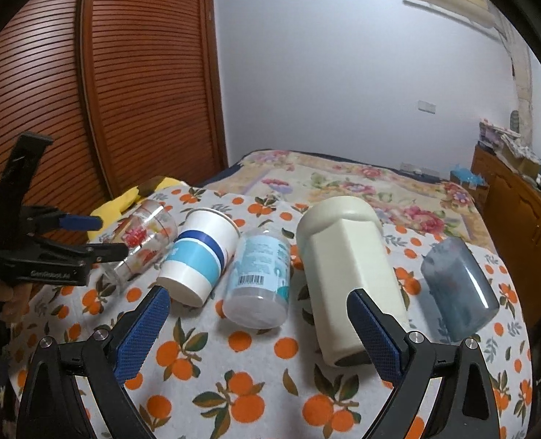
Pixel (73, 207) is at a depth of 1.8 ft.
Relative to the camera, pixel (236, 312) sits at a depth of 0.6 ft.
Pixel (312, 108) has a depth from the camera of 6.0 ft.
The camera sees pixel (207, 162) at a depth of 4.0 ft.
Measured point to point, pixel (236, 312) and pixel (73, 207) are 2.5 ft apart.
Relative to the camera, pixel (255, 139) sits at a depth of 7.2 ft.
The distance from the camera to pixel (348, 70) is 5.0 ft.
